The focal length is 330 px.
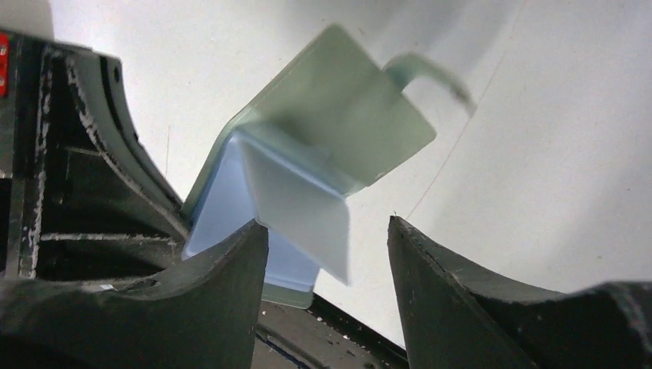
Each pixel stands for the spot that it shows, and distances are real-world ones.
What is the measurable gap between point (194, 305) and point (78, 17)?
1.390 feet

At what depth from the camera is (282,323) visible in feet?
1.156

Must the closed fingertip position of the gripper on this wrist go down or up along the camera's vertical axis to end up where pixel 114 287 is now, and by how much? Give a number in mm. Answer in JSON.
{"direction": "down", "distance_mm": 31}

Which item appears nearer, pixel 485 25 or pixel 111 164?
pixel 111 164

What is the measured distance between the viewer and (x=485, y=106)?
0.923ft

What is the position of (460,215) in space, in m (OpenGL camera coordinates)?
(0.119, -0.027, -0.300)

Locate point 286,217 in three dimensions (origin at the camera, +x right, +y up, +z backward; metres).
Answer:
(-0.022, -0.016, -0.169)

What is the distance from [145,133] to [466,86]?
0.325 metres

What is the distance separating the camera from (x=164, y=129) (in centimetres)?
34.9

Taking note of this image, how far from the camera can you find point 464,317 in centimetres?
6.6

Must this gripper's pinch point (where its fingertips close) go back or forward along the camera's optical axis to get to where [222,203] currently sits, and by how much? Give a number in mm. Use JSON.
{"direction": "forward", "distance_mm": 23}

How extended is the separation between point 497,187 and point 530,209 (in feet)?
0.112

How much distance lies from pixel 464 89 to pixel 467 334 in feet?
0.857

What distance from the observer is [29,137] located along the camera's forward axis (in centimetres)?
11.9

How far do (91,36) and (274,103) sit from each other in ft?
1.023

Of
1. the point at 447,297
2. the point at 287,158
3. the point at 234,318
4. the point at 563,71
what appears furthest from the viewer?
the point at 563,71

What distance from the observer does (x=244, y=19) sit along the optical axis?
314 millimetres

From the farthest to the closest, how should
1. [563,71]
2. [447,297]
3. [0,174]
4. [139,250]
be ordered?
[563,71] > [139,250] > [0,174] > [447,297]

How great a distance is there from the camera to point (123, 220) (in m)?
0.152

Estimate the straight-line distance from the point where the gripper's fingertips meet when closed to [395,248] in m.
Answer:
0.034

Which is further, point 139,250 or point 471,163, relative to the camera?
point 471,163

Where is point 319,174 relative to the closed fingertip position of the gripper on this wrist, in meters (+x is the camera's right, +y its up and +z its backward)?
(-0.005, 0.024, -0.051)

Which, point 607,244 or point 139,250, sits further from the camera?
point 607,244

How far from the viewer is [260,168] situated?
174mm

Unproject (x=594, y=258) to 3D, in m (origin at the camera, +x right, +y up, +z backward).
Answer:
(0.229, -0.063, -0.281)

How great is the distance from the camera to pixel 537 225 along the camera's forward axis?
28.7 cm

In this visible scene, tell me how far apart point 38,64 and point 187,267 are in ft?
0.314
